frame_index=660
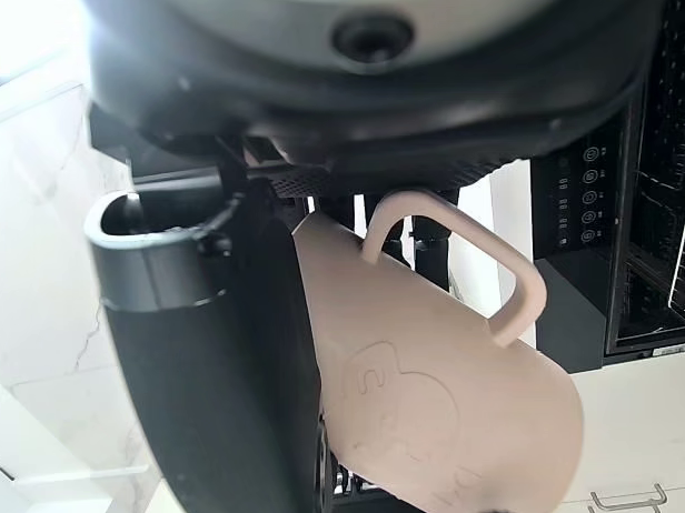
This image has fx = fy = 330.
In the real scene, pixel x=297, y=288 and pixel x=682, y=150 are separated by 18.4 in, point to point.
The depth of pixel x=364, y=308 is 3.7 in.
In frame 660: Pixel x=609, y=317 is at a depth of 17.4 in.
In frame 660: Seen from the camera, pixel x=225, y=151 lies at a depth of 2.2 in.
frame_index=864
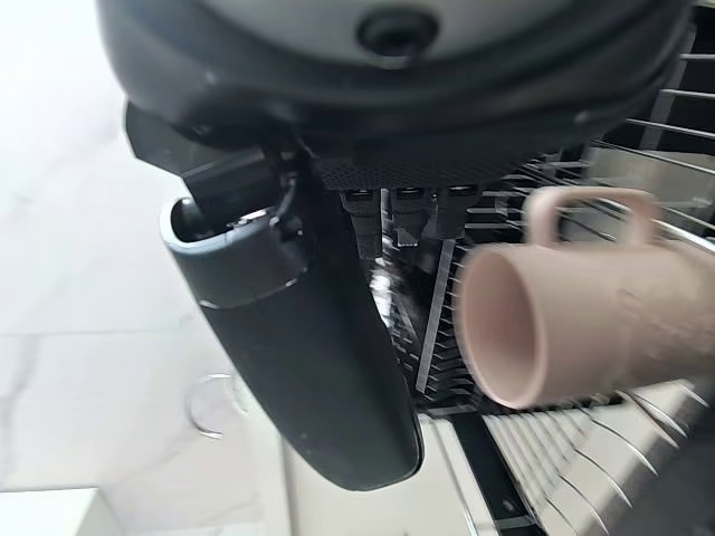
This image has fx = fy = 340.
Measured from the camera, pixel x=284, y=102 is 1.8 in away.
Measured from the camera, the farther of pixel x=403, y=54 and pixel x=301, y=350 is pixel x=301, y=350.
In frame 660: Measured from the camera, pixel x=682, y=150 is 13.8 in away.
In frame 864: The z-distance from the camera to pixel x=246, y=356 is 2.5 in.
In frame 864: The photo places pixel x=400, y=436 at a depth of 3.2 in.
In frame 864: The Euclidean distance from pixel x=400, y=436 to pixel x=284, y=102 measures 3.0 in.
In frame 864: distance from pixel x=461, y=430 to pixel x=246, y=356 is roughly 18.9 in
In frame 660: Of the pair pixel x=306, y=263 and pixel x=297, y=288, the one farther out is pixel x=306, y=263.
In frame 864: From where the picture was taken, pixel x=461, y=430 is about 18.4 in away.
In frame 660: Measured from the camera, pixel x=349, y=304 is 3.6 in away.
